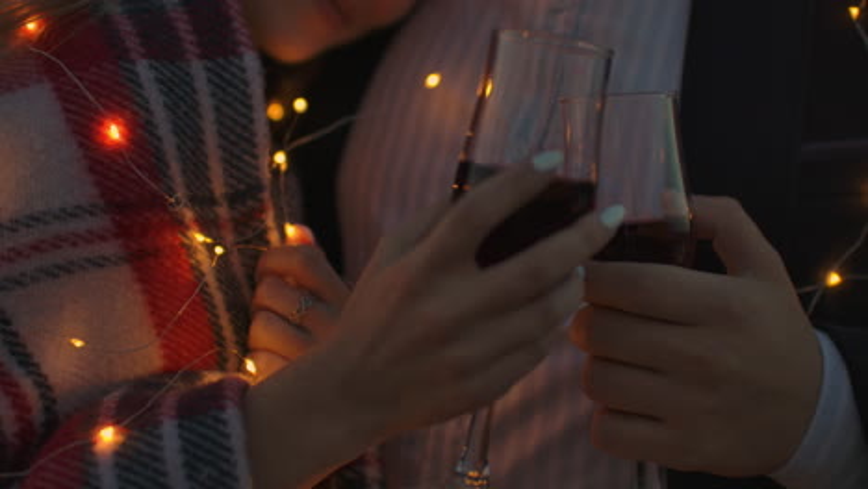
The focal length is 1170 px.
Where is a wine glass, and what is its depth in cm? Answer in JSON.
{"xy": [646, 180], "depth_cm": 57.2}
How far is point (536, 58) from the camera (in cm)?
52.2
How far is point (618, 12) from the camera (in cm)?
71.4
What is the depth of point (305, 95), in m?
0.796
